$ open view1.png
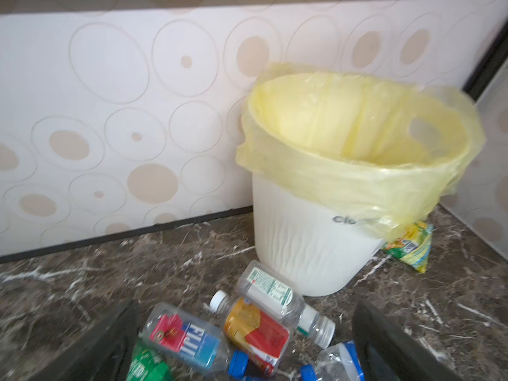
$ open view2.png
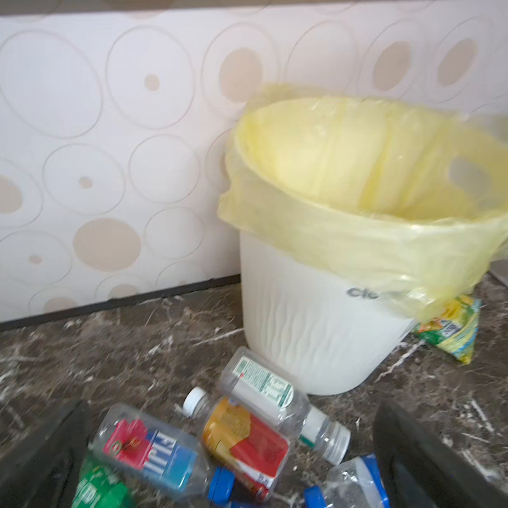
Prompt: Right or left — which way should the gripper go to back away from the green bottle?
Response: right

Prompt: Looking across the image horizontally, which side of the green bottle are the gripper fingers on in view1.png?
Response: right

